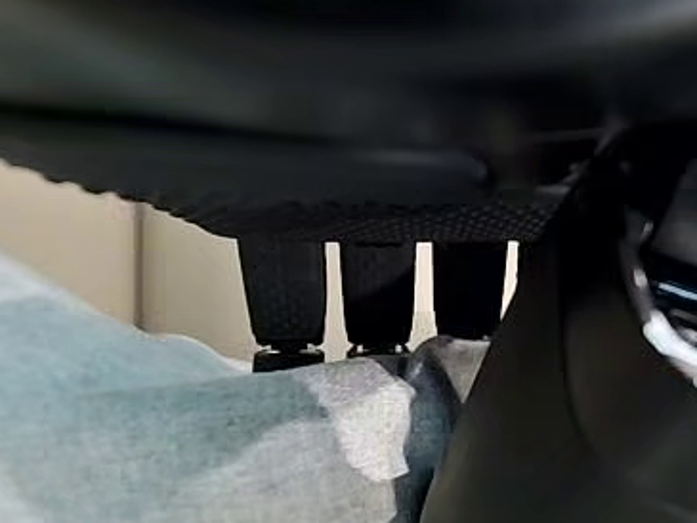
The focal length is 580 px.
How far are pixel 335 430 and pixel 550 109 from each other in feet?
0.232

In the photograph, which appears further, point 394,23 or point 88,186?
point 88,186

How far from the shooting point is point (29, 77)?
0.192 ft

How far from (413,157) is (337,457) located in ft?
0.195

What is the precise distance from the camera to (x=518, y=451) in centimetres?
7.1

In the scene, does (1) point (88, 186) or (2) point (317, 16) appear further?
(1) point (88, 186)

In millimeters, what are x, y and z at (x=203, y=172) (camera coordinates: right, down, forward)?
(-15, -10, 67)

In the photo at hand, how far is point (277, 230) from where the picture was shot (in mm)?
91

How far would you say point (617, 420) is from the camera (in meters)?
0.059

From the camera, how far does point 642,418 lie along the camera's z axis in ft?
0.185

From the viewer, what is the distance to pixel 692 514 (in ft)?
0.185

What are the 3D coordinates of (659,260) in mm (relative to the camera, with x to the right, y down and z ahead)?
(35, 0, 61)

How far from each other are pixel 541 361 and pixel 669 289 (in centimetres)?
1.7

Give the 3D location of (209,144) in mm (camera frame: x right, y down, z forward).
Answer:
(-14, -12, 63)

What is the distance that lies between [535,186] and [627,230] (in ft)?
0.042

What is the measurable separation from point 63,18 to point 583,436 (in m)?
0.064

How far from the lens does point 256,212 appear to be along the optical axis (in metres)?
0.085

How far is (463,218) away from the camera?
3.13 inches

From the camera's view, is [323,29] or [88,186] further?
[88,186]

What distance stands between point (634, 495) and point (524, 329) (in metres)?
0.023

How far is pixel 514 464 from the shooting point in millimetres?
72
